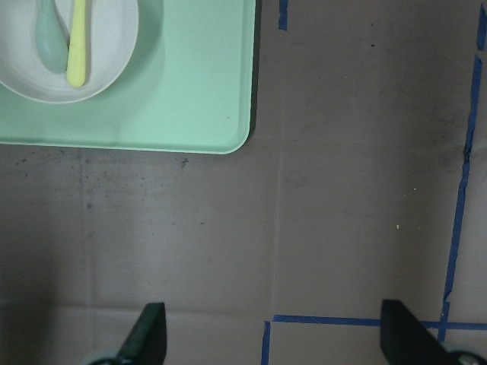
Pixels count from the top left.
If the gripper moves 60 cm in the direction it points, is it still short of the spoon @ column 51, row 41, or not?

No.

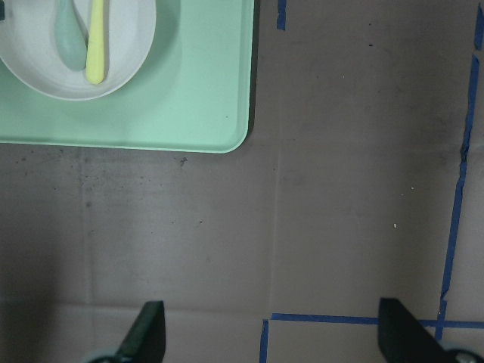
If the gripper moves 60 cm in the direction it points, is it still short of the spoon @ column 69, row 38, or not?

No.

